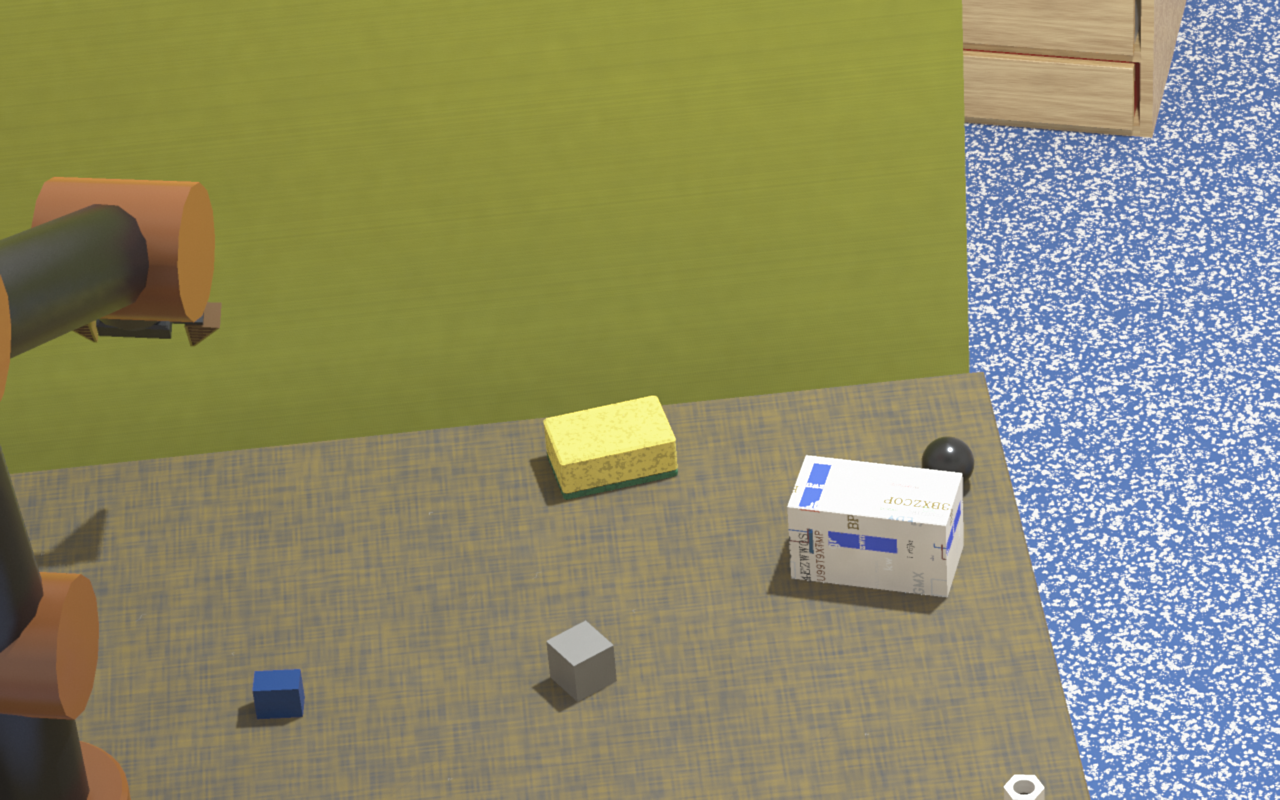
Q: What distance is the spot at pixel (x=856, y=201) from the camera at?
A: 11.5 ft
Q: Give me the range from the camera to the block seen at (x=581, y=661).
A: 10.3 ft
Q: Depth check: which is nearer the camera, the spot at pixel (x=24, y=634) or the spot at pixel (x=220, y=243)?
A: The spot at pixel (x=24, y=634)
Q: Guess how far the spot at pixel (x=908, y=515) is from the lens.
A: 10.4 ft
